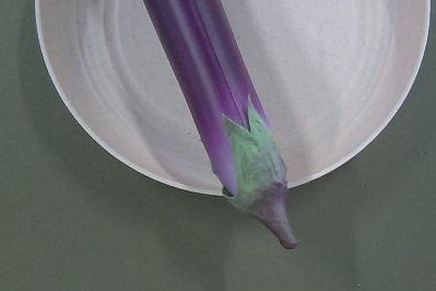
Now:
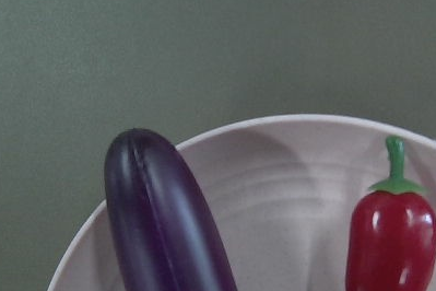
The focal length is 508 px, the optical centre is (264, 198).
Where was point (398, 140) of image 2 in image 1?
out of view
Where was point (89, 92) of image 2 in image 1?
out of view
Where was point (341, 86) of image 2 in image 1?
out of view
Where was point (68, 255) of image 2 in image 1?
out of view
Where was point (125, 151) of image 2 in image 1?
out of view
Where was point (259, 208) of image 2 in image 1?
out of view
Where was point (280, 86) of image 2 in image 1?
out of view
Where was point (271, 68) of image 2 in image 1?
out of view
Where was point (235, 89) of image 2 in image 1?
out of view
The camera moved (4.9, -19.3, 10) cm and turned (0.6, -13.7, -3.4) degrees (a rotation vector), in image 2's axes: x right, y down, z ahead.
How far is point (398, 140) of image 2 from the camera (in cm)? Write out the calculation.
Match in image 1: out of view, so can't triangulate
Depth ≈ 19.4 cm
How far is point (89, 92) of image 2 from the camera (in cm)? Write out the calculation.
Match in image 1: out of view, so can't triangulate
Depth ≈ 25.0 cm
